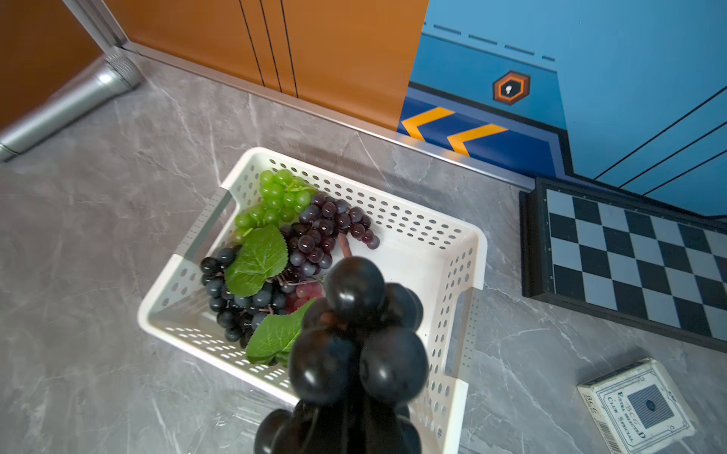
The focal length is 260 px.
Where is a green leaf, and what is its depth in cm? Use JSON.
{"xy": [261, 260], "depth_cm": 27.4}
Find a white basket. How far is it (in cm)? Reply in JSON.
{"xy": [430, 254], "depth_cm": 35.6}
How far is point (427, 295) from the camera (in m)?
0.333
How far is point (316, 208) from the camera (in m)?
0.310
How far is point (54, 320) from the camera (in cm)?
30.2
